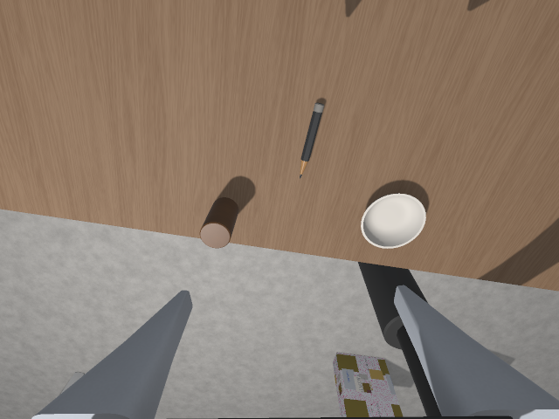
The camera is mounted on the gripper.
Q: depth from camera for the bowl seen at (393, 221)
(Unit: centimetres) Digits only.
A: 39.6
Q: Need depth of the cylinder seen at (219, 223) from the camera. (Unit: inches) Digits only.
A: 13.0
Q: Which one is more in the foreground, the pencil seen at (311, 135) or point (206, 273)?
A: pencil seen at (311, 135)
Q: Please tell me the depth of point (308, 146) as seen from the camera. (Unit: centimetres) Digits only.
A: 34.4
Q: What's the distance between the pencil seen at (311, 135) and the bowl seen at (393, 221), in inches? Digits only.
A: 6.5
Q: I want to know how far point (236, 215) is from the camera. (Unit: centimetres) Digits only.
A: 37.7
